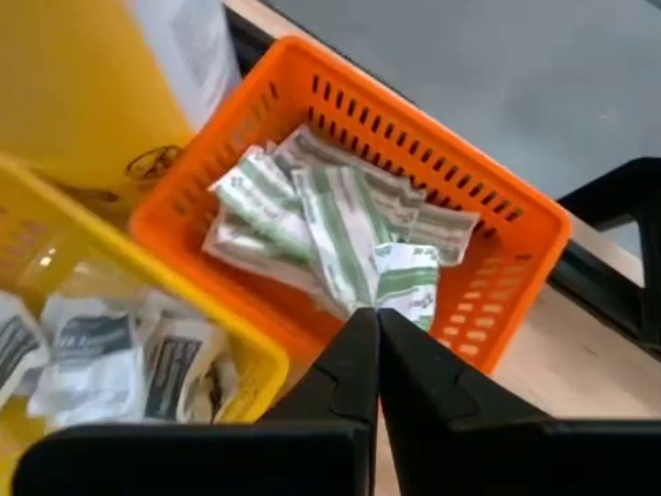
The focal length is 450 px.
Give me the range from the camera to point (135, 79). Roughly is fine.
Approx. 14 centimeters
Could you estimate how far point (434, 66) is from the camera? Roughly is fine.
Approx. 122 centimeters
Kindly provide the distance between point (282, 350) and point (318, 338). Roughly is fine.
Approx. 5 centimeters
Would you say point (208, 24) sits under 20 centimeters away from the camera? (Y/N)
Y
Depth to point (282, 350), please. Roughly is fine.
Approx. 17 centimeters
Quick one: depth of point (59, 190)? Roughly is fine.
Approx. 19 centimeters
